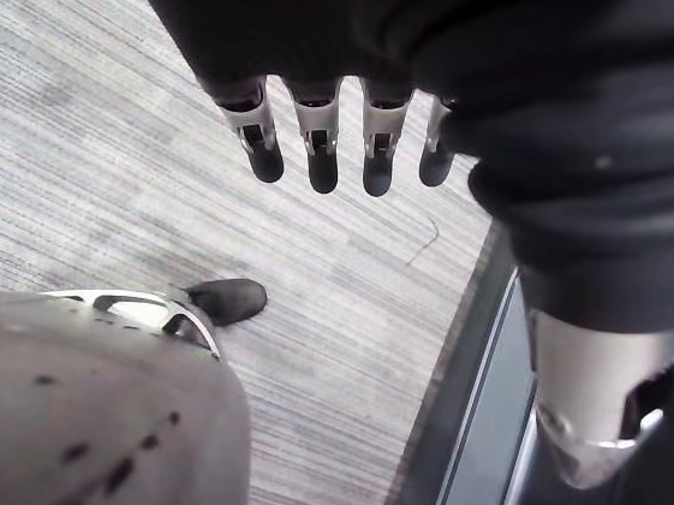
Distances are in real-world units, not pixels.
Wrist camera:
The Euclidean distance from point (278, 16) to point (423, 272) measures 615 millimeters.
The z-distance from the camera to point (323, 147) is 164 millimeters.
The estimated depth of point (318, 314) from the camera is 602 millimeters.
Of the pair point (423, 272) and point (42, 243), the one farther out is point (423, 272).
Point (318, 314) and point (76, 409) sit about 491 millimeters from each other.
